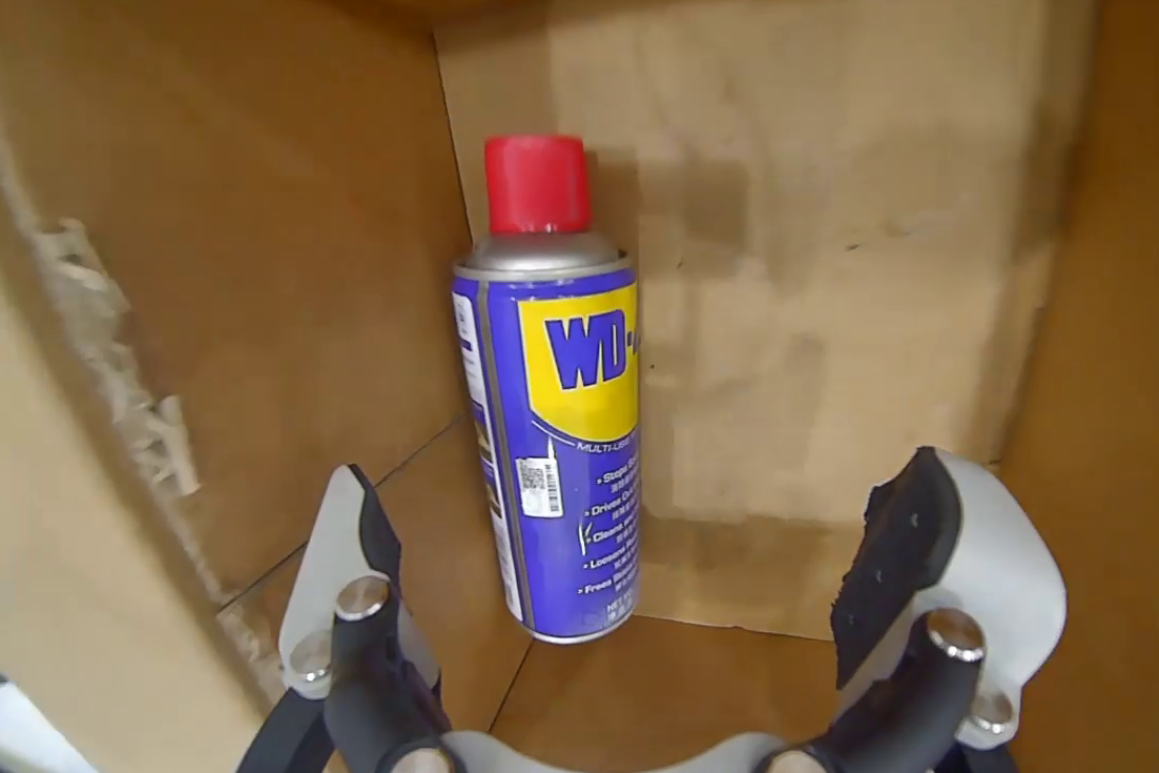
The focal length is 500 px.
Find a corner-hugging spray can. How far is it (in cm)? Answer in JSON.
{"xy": [544, 293], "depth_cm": 15.3}
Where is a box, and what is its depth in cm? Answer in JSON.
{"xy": [982, 185], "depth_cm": 16.4}
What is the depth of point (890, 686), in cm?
7.0
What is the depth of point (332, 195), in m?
0.139
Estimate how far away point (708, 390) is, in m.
0.221
